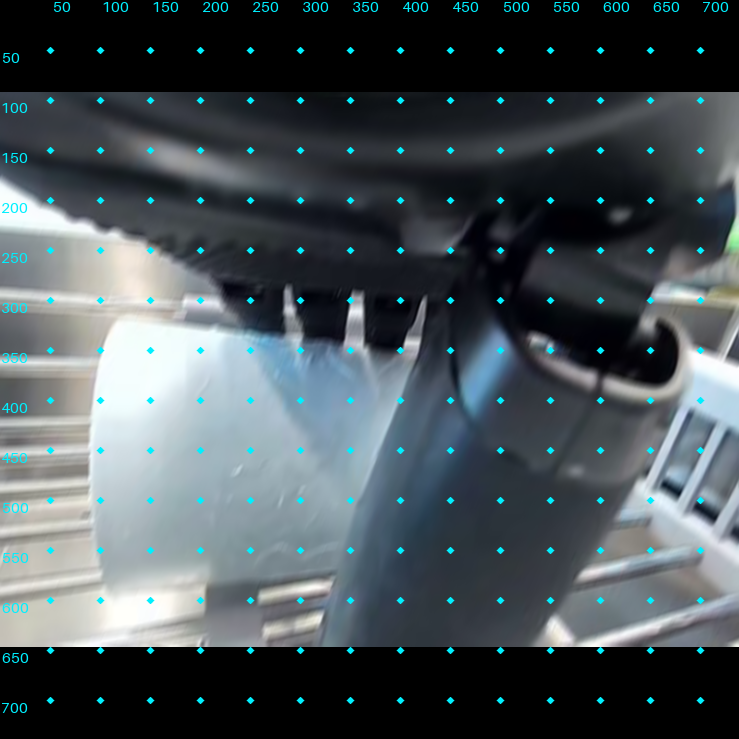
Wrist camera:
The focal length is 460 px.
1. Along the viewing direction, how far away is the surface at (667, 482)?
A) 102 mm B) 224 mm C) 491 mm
B)
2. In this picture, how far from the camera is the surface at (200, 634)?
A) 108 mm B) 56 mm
A)
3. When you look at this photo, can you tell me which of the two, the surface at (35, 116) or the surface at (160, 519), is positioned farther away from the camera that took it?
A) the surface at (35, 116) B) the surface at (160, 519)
B)
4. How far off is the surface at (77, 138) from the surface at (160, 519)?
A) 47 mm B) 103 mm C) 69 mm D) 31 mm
C)
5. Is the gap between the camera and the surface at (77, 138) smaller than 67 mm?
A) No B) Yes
B)
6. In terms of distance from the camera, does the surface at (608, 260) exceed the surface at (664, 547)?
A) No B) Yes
A)
